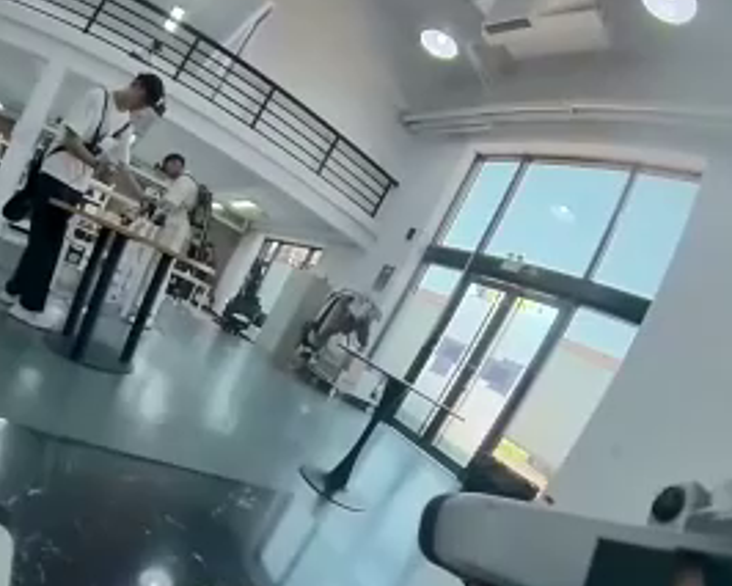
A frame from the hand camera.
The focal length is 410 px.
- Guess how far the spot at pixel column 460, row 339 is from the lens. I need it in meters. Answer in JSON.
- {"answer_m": 5.42}
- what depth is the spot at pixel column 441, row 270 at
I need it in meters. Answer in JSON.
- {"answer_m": 6.09}
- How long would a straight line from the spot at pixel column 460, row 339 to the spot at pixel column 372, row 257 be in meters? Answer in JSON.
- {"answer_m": 2.03}
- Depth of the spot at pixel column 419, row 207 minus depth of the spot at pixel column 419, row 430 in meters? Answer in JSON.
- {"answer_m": 1.58}
